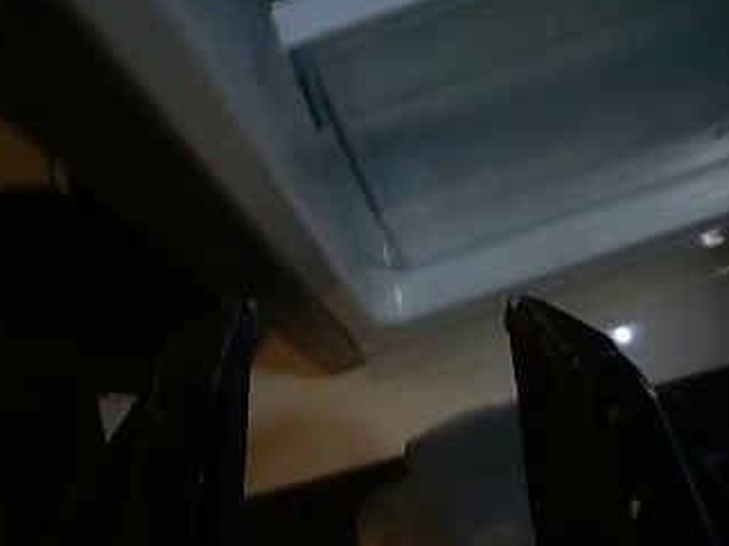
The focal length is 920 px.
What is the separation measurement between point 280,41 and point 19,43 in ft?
0.260

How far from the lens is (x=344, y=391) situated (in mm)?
515

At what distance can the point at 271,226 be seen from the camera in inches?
9.74

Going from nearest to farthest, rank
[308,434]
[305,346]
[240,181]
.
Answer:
[240,181] → [305,346] → [308,434]

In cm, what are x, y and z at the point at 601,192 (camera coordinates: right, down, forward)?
(10.5, -3.6, 41.2)

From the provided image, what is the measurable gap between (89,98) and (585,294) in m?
0.379

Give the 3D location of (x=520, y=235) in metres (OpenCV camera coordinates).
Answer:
(0.071, -0.017, 0.423)

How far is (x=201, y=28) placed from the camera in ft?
0.565

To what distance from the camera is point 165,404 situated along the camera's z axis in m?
0.088

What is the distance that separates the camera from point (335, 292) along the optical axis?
1.119ft

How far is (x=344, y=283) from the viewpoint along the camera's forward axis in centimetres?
34.4

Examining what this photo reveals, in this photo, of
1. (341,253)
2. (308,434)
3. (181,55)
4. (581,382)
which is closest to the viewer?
(581,382)

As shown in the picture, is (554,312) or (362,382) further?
(362,382)

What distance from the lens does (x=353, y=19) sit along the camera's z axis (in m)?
0.205

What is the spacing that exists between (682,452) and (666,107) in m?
0.325

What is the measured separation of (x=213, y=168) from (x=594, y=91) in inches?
8.56

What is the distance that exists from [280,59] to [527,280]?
24.0 cm

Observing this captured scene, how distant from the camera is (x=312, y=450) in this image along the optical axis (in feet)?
1.669

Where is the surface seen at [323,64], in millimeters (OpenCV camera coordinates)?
(-10, -51, 224)

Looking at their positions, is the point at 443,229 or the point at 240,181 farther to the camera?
the point at 443,229

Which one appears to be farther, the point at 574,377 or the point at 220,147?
the point at 220,147

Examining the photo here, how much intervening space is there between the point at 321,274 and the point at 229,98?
5.23 inches

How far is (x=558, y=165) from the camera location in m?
0.399
